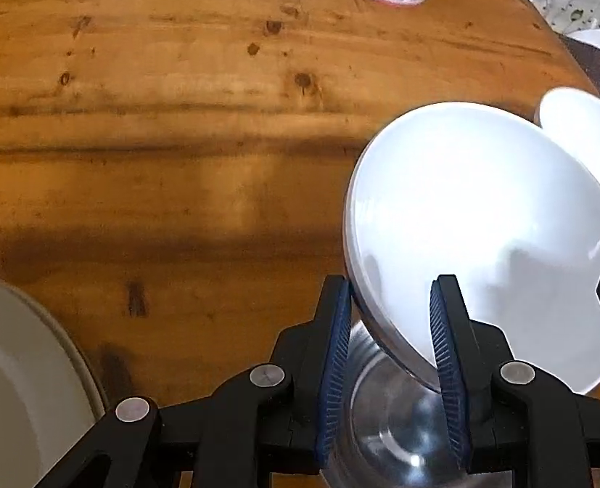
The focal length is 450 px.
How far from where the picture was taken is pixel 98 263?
217 millimetres

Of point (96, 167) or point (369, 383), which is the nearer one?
point (369, 383)

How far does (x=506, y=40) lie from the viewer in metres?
0.385

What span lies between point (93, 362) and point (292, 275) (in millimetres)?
112

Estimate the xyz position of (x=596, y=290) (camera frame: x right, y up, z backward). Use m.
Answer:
(0.110, -0.021, -0.141)

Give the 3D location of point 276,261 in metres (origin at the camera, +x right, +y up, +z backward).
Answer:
(-0.013, -0.009, -0.235)

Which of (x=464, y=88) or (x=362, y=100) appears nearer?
(x=362, y=100)

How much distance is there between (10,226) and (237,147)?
14.7 cm

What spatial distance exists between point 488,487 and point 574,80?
1.310ft

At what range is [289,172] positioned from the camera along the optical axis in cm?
26.2

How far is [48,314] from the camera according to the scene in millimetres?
178

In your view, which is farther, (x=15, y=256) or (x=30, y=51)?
(x=30, y=51)

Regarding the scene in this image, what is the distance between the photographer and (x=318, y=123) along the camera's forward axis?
0.284 m

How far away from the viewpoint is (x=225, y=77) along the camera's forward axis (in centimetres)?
29.0

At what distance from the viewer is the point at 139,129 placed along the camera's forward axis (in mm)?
258

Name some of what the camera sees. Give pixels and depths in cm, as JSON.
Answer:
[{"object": "round wooden table", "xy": [99, 96], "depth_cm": 26.5}, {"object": "white bowl", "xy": [484, 219], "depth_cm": 16.6}, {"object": "steel bowl", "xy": [418, 473], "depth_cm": 18.9}]

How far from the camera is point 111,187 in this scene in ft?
0.780

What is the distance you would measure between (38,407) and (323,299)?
0.451ft
